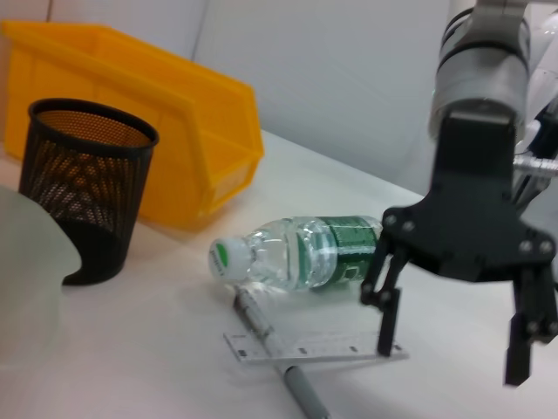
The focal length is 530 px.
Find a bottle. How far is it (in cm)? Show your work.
Position in the image: (299, 252)
Edge pixels: (294, 217), (296, 289)
Size in the image = sqrt((296 - 294)^2 + (289 - 217)^2) = 72 px
Real size: about 5.9 cm
Distance from the camera = focal length * real size / size in the image = 530 * 5.9 / 72 = 43.4 cm
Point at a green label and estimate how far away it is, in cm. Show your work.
Position in the image: (353, 233)
Edge pixels: (347, 217), (354, 280)
Size in the image = sqrt((354 - 347)^2 + (280 - 217)^2) = 63 px
Real size: about 5.6 cm
Distance from the camera = focal length * real size / size in the image = 530 * 5.6 / 63 = 47.1 cm
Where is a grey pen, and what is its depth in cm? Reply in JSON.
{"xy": [295, 380], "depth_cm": 33.6}
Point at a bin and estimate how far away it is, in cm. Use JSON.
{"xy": [206, 120], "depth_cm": 56.0}
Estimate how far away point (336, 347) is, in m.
0.384
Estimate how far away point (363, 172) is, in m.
0.854
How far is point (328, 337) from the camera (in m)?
0.394
